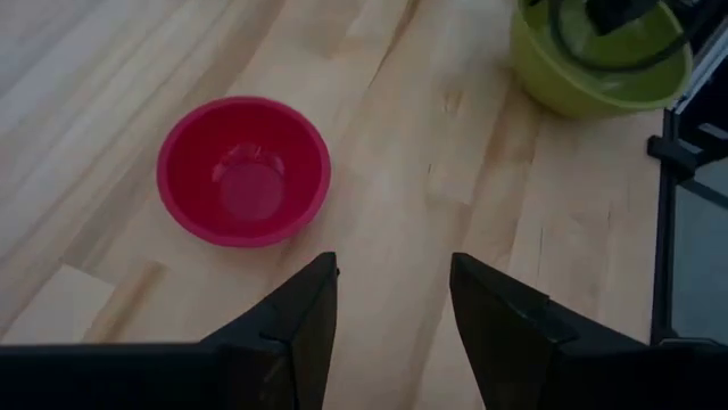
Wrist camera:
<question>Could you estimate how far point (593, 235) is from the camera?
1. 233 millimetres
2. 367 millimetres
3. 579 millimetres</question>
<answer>2.</answer>
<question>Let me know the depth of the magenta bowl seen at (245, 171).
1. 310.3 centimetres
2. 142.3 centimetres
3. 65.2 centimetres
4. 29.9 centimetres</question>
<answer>4.</answer>
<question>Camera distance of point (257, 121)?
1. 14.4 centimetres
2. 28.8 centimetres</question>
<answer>2.</answer>
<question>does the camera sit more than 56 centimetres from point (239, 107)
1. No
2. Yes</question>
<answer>1.</answer>
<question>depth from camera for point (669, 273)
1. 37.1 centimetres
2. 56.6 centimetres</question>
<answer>1.</answer>
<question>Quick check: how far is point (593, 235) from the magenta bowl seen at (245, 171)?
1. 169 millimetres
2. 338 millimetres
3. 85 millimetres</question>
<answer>2.</answer>
